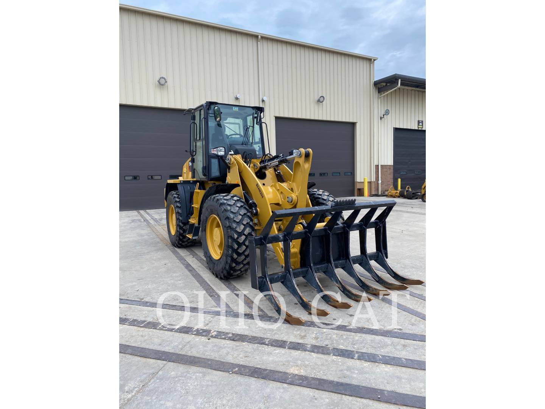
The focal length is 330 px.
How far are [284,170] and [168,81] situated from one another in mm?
9739

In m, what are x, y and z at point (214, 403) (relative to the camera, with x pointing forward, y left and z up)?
(2.14, 0.37, -1.28)

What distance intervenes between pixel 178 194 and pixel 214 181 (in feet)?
3.76

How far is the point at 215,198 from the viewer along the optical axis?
457cm

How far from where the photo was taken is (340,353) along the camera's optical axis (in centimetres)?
269

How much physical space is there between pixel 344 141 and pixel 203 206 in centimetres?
1306

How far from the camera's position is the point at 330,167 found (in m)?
16.7

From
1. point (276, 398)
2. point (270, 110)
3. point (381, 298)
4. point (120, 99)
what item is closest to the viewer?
point (276, 398)

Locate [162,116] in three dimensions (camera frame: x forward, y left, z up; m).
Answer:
(12.94, 4.26, 3.43)

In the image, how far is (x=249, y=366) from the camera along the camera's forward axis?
8.28 feet

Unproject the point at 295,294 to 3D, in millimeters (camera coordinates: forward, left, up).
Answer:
(3545, -244, -953)

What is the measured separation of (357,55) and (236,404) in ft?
58.5

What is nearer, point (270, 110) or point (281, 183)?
point (281, 183)

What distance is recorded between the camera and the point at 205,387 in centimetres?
231

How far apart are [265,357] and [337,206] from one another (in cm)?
188

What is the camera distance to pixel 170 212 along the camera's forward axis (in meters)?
7.04

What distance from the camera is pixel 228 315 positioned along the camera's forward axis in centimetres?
345

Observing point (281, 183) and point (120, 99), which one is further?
point (120, 99)

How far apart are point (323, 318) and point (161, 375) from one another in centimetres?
158

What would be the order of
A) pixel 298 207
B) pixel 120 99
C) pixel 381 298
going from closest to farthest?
pixel 381 298
pixel 298 207
pixel 120 99

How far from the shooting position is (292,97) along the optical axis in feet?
50.6

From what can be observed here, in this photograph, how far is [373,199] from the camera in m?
16.5

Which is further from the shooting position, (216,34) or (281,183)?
(216,34)
